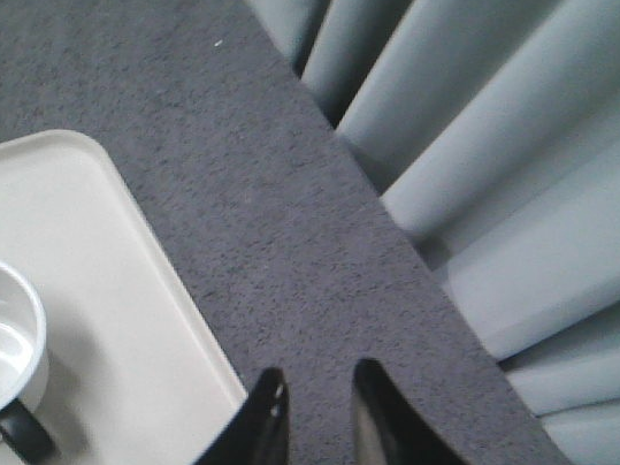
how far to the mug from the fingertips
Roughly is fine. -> The fingertips are 0.31 metres from the mug.
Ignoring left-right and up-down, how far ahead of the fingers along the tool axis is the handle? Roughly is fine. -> Still 0.14 metres.
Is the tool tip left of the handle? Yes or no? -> No.
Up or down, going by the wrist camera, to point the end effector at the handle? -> Down from the camera's view.
